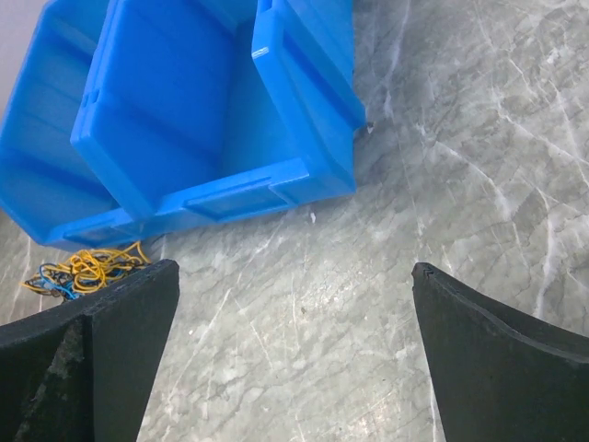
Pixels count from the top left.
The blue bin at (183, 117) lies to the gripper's left.
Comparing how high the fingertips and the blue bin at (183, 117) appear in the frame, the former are lower.
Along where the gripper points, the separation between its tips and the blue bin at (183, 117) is 7.3 inches.
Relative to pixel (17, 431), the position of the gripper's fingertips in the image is higher.
